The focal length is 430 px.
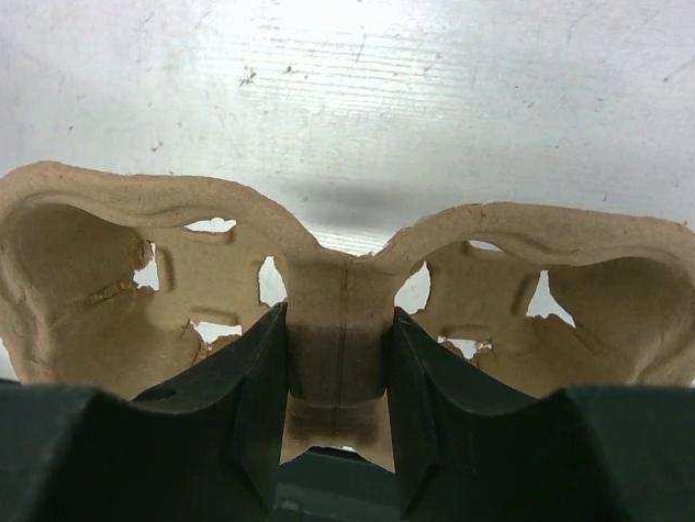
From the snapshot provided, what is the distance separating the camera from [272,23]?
0.255 m

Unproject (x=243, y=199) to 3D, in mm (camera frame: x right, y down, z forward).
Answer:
(-26, -15, 108)

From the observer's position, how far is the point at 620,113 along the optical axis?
24.3 centimetres

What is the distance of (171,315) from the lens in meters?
0.171

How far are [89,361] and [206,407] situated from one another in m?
0.116

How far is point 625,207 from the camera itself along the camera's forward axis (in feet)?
0.845

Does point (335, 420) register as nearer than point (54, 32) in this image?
Yes

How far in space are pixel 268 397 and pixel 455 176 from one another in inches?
8.05

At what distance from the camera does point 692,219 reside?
0.834 feet

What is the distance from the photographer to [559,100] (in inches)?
9.67

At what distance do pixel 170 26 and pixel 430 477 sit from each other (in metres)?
0.291

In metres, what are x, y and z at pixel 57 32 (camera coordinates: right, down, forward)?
(-0.187, -0.148, 0.275)

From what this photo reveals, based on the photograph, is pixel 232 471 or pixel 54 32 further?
pixel 54 32

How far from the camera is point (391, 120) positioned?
10.33 inches

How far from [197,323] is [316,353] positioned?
2.80 inches

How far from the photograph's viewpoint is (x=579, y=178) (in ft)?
0.842

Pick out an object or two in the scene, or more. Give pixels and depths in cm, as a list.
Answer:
- cardboard cup carrier (590, 284): 14.2 cm

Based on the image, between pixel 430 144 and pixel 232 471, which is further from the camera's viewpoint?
pixel 430 144
